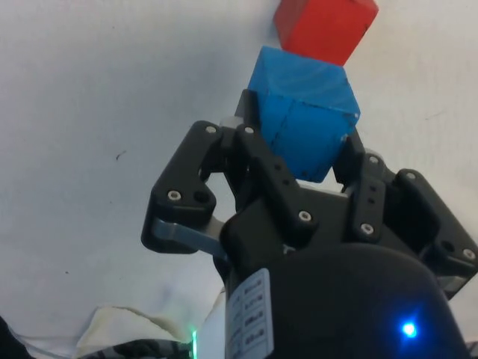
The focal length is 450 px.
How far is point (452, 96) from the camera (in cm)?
41.2
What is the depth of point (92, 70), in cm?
37.2
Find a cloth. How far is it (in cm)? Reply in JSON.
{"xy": [123, 327], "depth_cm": 64.7}
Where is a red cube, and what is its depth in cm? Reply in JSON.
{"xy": [326, 25], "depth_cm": 30.1}
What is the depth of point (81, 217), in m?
0.495
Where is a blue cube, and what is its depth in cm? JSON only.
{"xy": [305, 111], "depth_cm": 21.4}
